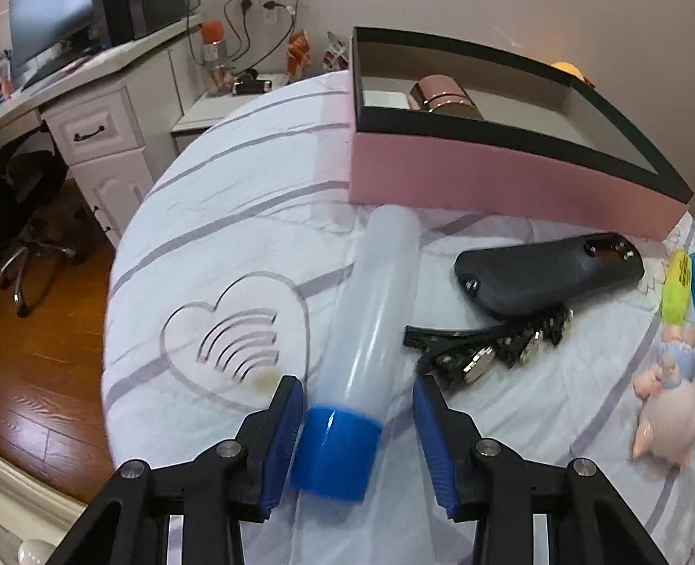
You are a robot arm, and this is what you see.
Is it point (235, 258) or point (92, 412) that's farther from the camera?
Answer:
point (92, 412)
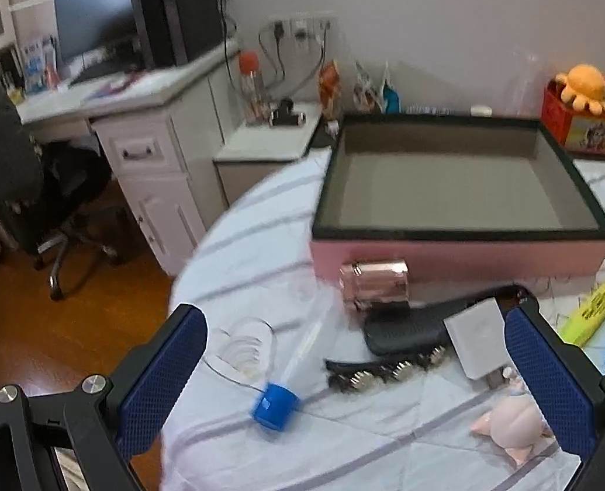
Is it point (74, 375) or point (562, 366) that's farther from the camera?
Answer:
point (74, 375)
